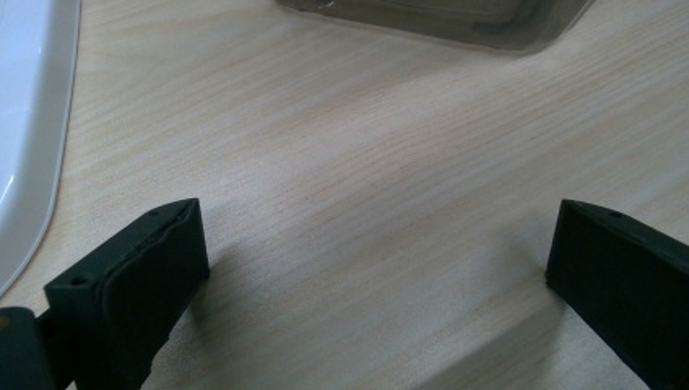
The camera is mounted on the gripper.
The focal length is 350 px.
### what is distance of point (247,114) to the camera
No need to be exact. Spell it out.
Five inches.

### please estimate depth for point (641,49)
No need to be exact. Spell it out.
Five inches.

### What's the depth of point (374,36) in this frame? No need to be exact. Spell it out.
Six inches.

